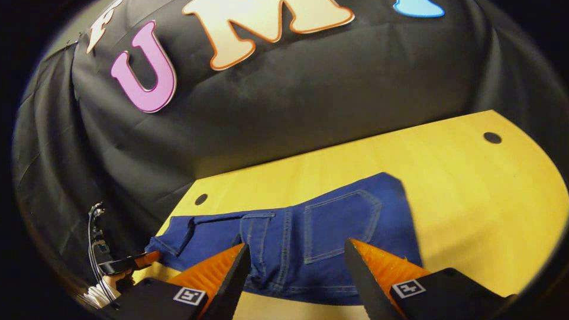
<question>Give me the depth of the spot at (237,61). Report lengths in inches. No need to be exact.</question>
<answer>approx. 16 in</answer>
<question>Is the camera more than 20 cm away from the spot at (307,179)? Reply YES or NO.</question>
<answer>YES</answer>
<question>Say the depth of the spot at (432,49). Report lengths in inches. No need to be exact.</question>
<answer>approx. 11 in</answer>
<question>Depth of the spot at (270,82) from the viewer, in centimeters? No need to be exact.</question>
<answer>approx. 44 cm</answer>
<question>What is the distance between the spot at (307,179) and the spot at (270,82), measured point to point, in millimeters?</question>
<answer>approx. 296 mm</answer>
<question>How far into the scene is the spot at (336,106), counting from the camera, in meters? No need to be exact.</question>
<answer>approx. 0.45 m</answer>
